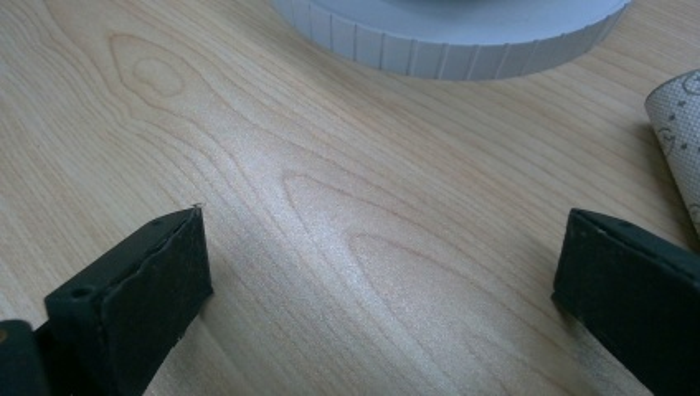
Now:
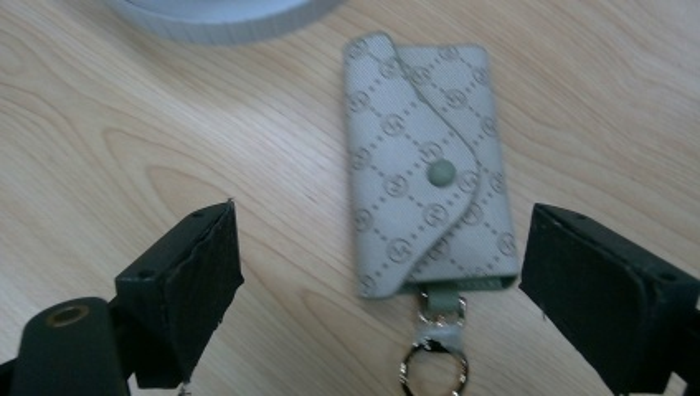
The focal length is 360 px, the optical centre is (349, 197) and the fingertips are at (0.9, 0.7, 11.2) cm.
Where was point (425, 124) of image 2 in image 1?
out of view
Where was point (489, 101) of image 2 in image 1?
out of view
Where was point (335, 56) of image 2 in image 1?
[609, 105]
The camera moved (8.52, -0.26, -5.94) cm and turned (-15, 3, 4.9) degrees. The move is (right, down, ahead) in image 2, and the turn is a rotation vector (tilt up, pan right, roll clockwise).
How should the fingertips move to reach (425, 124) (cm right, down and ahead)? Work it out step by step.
In image 1: out of view, so can't triangulate
Estimated depth ≈ 13.8 cm
Right of the camera = (x − centre x) × depth / focal length = (425 − 349) × 13.8 / 360 = 2.9 cm
Down from the camera = (y − centre y) × depth / focal length = (124 − 197) × 13.8 / 360 = -2.8 cm
Offset = (right, down, depth) − fingertips = (2.9, -2.8, 13.8) − (0.9, 0.7, 11.2) = (2.0, -3.5, 2.6) cm
Between the fingers? no
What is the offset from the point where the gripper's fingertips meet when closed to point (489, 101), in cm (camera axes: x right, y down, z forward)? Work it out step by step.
In image 1: out of view, so can't triangulate
Estimated depth ≈ 15.1 cm
Right of the camera = (x − centre x) × depth / focal length = (489 − 349) × 15.1 / 360 = 5.9 cm
Down from the camera = (y − centre y) × depth / focal length = (101 − 197) × 15.1 / 360 = -4.0 cm
Offset = (right, down, depth) − fingertips = (5.9, -4.0, 15.1) − (0.9, 0.7, 11.2) = (5.0, -4.7, 3.9) cm
Between the fingers? no
